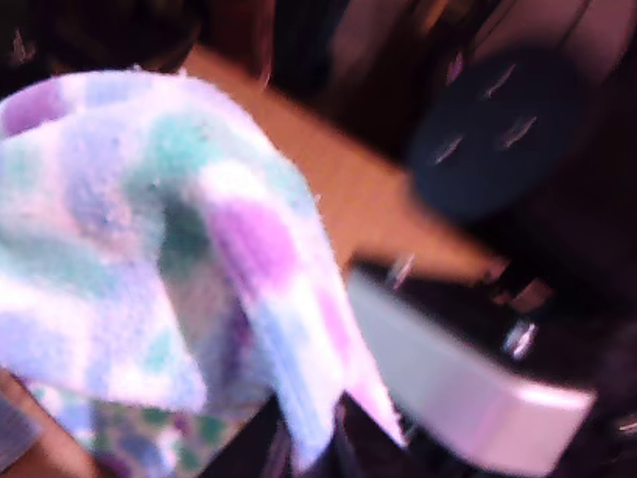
> So how far away from us is the surface at (136, 27) in this picture?
The surface at (136, 27) sits about 676 millimetres away.
> How far into the scene is the surface at (472, 224), counting from the camera?
About 196 millimetres.
> If I'm looking through this camera, how far away is the surface at (63, 150)?
133 millimetres.
> How far is the surface at (433, 349) from me, looking through this camera?
Approximately 182 millimetres.
> The surface at (38, 53) vs the surface at (58, 115): is the first one nearer the camera?
No.
> Where along the depth axis is the surface at (629, 271), counting from the camera?
The surface at (629, 271) sits about 205 millimetres away.
> Say how far the surface at (63, 150) is from the surface at (629, 271).
roughly 157 millimetres
